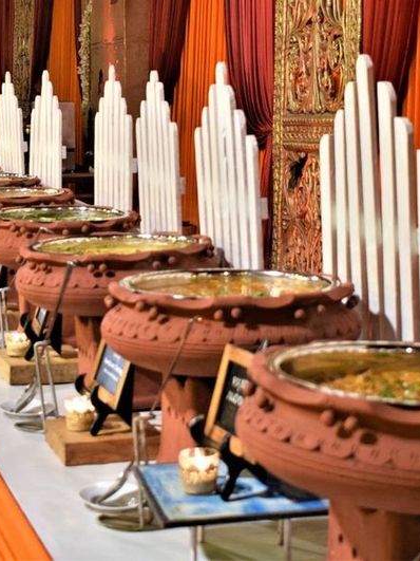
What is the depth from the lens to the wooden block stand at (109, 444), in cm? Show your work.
Opposite edges: (44, 437), (159, 447)
Actual size across the line of sight ≈ 18.6 cm
Apparent size = √((159 - 44)² + (447 - 437)²) = 115 px
Focal length ≈ 1130 px
Distance from the camera = focal length · actual size / apparent size = 1130 · 18.6 / 115 = 182.8 cm
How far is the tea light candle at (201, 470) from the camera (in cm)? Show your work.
Opposite edges: (198, 447), (198, 494)
Actual size across the line of sight ≈ 5.9 cm
Apparent size = 494 - 447 = 47 px
Distance from the camera = focal length · actual size / apparent size = 1130 · 5.9 / 47 = 141.9 cm
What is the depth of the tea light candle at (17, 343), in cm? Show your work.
Opposite edges: (16, 330), (16, 356)
Actual size across the line of sight ≈ 5.6 cm
Apparent size = 356 - 330 = 26 px
Distance from the camera = focal length · actual size / apparent size = 1130 · 5.6 / 26 = 243.4 cm
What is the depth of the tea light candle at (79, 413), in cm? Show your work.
Opposite edges: (79, 394), (79, 432)
Actual size across the line of sight ≈ 6.2 cm
Apparent size = 432 - 394 = 38 px
Distance from the camera = focal length · actual size / apparent size = 1130 · 6.2 / 38 = 184.4 cm
